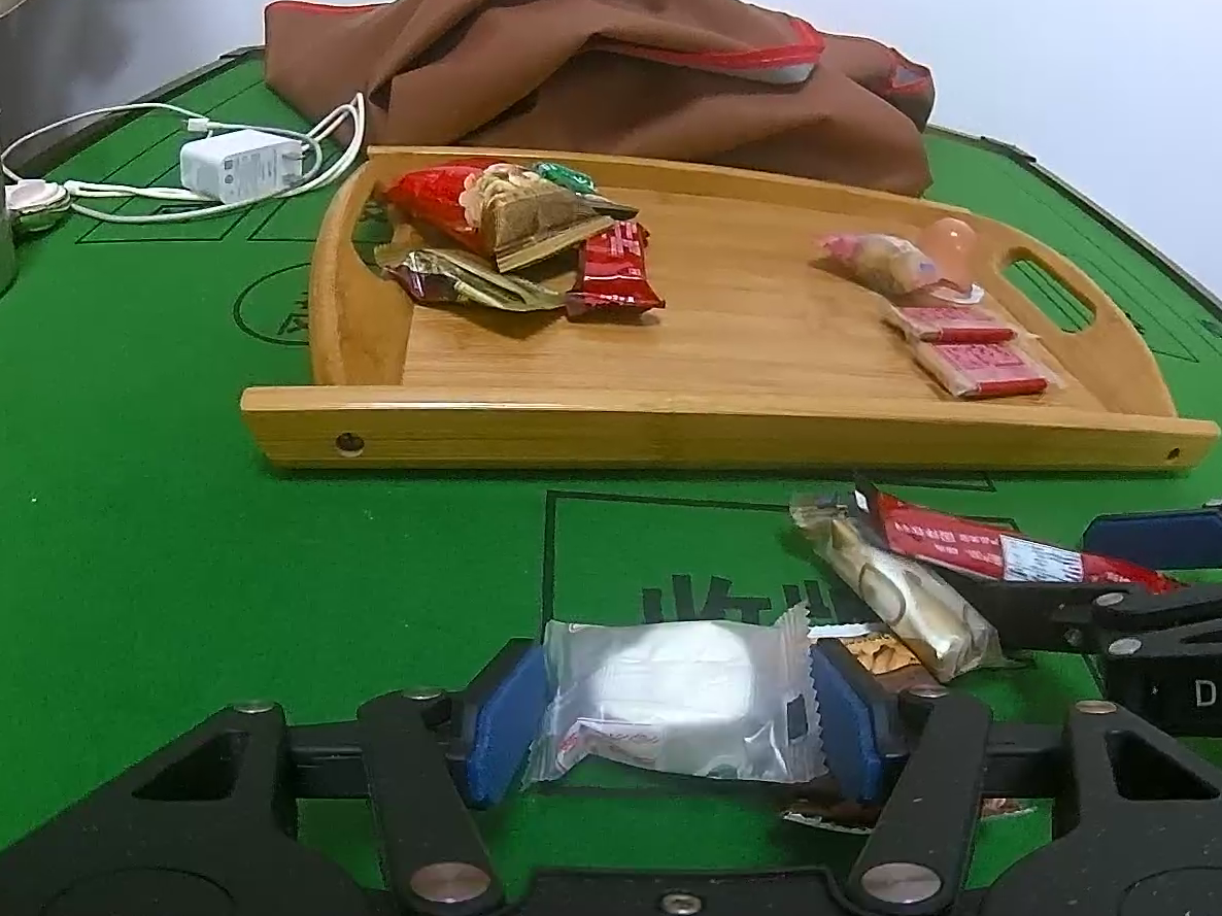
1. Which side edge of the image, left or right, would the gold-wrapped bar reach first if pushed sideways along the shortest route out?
right
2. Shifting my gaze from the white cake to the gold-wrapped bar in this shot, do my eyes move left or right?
right
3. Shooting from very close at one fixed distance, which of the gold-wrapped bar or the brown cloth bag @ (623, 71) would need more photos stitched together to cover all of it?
the brown cloth bag
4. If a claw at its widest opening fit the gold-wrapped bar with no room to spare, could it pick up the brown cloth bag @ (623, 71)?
no
